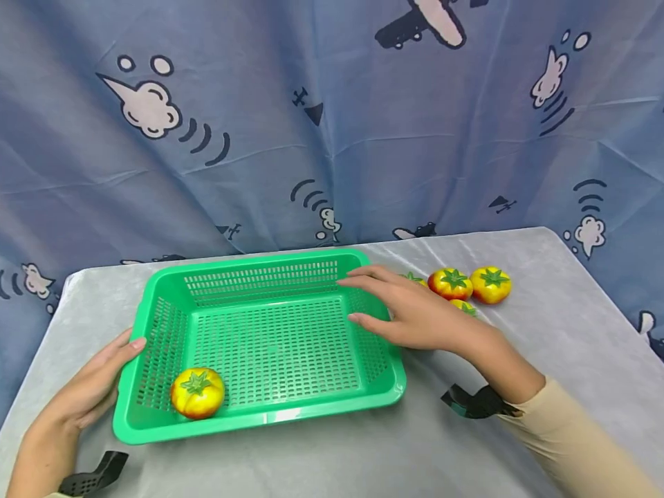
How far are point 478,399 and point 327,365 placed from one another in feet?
0.77

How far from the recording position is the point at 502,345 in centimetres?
33.4

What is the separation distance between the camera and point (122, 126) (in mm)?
443

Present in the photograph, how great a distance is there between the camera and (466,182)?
0.60m

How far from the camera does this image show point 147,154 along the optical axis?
47.7cm

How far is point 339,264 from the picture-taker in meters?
0.56

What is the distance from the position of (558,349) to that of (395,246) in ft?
1.12

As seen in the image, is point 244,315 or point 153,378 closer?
point 153,378

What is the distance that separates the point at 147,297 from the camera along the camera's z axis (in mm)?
492

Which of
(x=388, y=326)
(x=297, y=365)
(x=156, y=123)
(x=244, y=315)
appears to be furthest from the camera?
(x=244, y=315)

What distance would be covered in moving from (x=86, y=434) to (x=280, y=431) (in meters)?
0.27

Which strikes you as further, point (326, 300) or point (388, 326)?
point (326, 300)

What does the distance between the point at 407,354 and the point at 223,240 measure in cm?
40.4

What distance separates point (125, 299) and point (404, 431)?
533 millimetres

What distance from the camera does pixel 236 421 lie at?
0.38 metres

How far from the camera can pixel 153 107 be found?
0.42 metres

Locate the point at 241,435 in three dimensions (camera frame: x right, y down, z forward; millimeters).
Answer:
(-126, 289, 460)

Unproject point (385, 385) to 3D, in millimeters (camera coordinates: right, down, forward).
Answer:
(67, 190, 414)

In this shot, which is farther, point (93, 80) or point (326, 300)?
point (326, 300)

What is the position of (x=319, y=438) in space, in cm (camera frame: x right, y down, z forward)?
(-1.7, 28.9, 45.5)

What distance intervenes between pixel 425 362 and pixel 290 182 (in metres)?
0.40

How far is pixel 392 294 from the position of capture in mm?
373

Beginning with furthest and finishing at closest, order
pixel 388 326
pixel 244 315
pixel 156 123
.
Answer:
1. pixel 244 315
2. pixel 156 123
3. pixel 388 326
